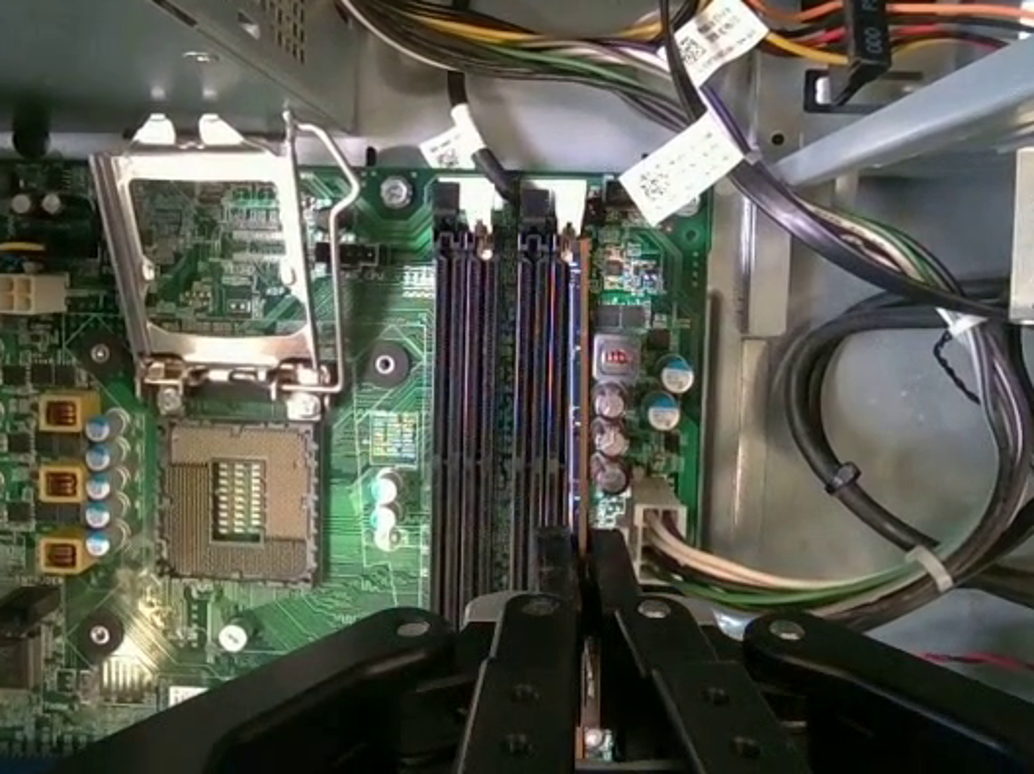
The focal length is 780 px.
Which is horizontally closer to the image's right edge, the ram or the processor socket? the ram
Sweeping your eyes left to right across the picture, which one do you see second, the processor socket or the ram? the ram
